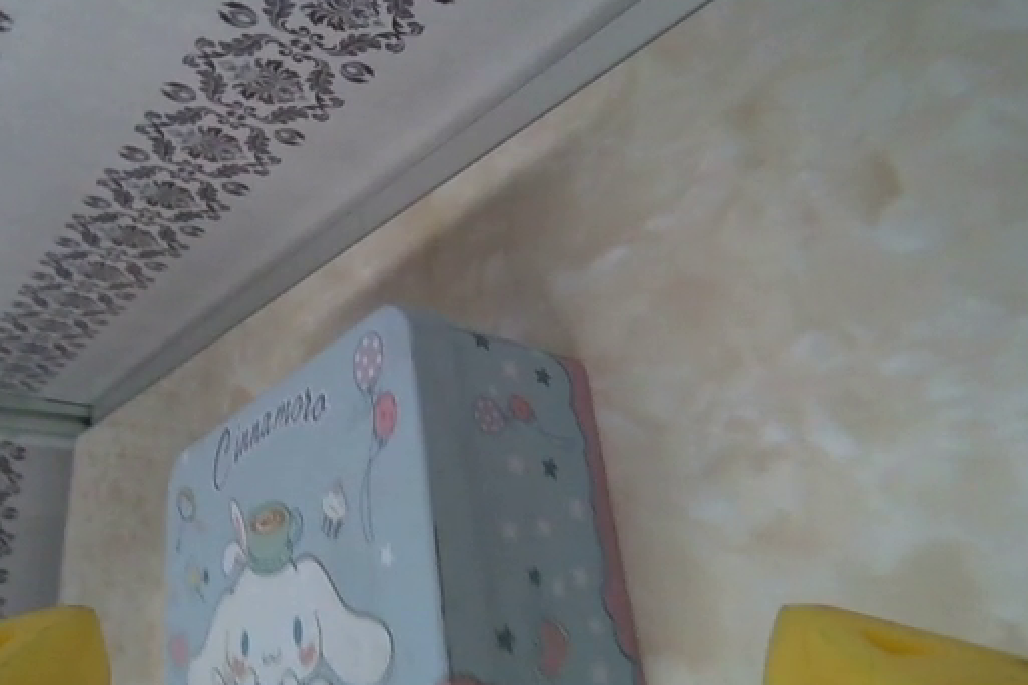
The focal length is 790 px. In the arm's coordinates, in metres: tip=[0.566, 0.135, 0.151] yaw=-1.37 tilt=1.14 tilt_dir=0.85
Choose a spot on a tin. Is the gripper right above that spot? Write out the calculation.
Tin: pixel (391, 559)
Spot straight below the gripper: (928, 638)
Error right in the picture ≈ -0.094 m
Error up in the picture ≈ 0.020 m
Picture right, in the arm's axes = (cos(yaw), sin(yaw)) = (cos(-1.37), sin(-1.37)) = (0.199, -0.980)
Picture up, in the arm's axes = (-sin(yaw), cos(yaw)) = (0.980, 0.199)
Move = error right * picture right + error up * picture up = -0.094 * (0.199, -0.980) + 0.020 * (0.980, 0.199) = (0.001, 0.096) m
Goal = tip + move = (0.566, 0.135) + (0.001, 0.096) = (0.567, 0.231) m
Length of the move = sqrt(0.001^2 + 0.096^2) = 0.096 m
Lined up (within 0.02 m)? 0.096 >= 0.02, so no
